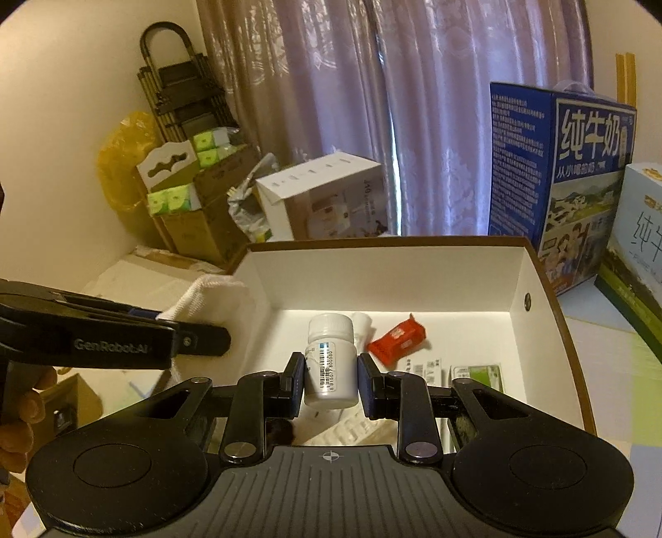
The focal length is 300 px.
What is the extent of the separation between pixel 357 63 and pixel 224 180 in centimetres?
75.6

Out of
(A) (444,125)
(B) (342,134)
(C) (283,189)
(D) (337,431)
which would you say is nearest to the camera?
(D) (337,431)

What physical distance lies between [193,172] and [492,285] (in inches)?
50.52

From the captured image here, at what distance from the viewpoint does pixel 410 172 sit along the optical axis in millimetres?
1300

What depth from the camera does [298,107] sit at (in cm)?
135.8

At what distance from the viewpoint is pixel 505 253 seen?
304 millimetres

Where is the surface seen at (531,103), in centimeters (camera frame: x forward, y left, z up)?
(20.7, -18.9, 17.1)

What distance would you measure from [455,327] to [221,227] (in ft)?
3.19

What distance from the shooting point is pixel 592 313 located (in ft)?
1.05

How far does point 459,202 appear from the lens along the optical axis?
1.27 meters

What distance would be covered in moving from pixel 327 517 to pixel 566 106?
333mm

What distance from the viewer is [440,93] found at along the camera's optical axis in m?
1.01

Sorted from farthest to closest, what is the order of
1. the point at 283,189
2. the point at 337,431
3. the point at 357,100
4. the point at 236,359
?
1. the point at 357,100
2. the point at 283,189
3. the point at 337,431
4. the point at 236,359

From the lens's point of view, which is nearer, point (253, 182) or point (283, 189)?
point (283, 189)

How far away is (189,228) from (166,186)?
21.1 centimetres

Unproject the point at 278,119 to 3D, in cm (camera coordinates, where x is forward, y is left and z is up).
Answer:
(145.6, 27.6, 88.5)

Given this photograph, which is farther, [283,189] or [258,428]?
[283,189]

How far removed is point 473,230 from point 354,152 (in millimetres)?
671

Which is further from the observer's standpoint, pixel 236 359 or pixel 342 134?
pixel 342 134

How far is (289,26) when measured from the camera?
1.06 metres

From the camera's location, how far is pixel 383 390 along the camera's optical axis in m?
0.10

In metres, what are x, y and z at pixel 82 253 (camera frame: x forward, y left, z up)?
(1.187, 1.257, 0.168)

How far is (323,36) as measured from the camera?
3.415 feet
